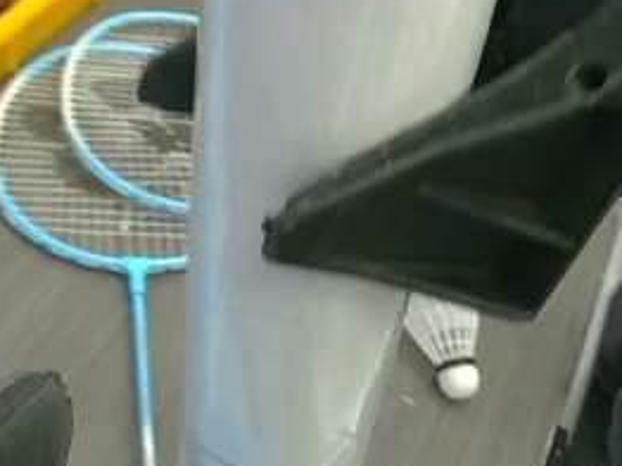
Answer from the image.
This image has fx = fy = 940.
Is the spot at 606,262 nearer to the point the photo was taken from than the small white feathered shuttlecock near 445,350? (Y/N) N
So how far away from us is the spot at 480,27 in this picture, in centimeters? 20.3
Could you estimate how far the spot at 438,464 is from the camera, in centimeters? 57.4
